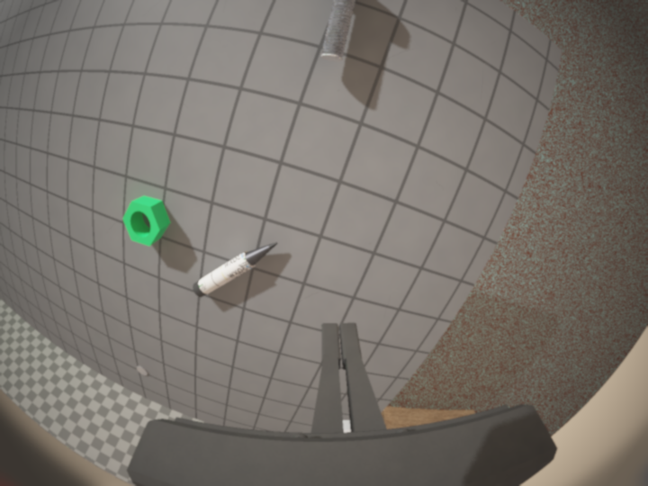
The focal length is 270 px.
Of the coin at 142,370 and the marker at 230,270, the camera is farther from the coin.
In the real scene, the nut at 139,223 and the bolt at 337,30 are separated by twenty-four centimetres, point to point.
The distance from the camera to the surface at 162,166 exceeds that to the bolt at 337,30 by six centimetres.
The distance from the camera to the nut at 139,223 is twenty-two centimetres.
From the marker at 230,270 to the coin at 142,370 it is twenty-seven centimetres.
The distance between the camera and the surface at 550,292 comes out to one hundred twenty-four centimetres.
